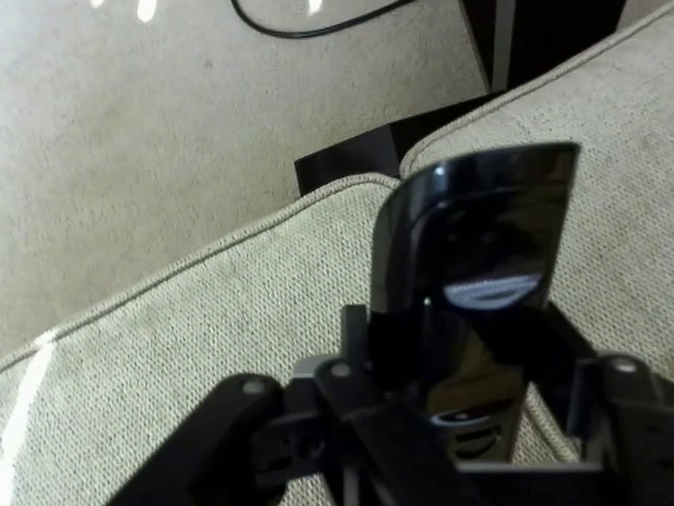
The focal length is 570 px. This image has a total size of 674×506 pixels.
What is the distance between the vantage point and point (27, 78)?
1.053 meters

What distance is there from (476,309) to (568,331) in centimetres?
2.4

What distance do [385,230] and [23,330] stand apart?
3.053 ft

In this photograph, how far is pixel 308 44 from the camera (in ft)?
3.062

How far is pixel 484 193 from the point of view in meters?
0.131

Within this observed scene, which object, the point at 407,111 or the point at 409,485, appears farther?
the point at 407,111

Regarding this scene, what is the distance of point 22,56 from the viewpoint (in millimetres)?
1071

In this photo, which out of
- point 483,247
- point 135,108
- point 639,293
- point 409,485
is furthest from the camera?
point 135,108

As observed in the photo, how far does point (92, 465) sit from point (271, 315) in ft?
0.437

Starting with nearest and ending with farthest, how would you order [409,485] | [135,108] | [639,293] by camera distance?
[409,485]
[639,293]
[135,108]

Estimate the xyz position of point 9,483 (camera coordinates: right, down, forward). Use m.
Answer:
(-0.193, 0.136, 0.340)

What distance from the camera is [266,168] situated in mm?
893

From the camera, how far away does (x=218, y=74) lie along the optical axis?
96.0 cm

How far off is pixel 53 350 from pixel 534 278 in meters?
0.328

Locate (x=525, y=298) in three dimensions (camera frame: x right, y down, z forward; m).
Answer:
(0.047, 0.011, 0.144)

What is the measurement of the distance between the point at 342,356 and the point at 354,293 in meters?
0.209

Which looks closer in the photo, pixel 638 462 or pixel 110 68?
pixel 638 462

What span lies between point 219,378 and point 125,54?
852 millimetres

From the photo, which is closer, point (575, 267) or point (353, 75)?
point (575, 267)

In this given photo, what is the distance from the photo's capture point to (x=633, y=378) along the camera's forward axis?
0.119 m

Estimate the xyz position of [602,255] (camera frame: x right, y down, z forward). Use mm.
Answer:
(151, 1, 325)

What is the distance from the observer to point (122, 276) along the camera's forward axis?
900 mm

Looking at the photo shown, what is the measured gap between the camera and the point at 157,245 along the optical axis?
900mm
